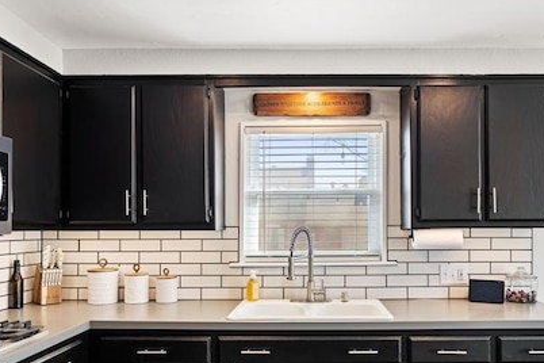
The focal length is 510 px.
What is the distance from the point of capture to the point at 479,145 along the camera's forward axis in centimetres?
274

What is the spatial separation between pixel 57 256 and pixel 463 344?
7.66 feet

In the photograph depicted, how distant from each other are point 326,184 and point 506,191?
1.05m

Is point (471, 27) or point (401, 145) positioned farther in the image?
point (401, 145)

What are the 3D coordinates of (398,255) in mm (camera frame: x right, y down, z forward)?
(779, 454, 3031)

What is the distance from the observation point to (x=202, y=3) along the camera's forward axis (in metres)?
2.37

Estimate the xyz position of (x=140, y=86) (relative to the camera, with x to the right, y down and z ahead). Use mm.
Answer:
(-727, -524, 2932)

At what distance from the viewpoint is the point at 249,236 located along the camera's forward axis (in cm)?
313

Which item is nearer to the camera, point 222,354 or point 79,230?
point 222,354

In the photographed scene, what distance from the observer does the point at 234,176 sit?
316cm

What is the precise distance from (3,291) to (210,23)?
5.86 ft

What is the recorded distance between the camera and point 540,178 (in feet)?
8.86

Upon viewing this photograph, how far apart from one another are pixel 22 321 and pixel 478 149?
8.10ft

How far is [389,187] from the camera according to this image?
10.1ft

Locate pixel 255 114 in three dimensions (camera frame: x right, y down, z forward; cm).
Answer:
(-10, -41, 316)

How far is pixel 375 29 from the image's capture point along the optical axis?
8.50ft

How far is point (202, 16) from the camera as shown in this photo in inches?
99.1

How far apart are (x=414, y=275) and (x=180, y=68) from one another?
1.83 m

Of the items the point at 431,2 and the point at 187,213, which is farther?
the point at 187,213

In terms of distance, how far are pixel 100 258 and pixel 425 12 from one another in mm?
2287

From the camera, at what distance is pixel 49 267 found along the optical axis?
2.98 m
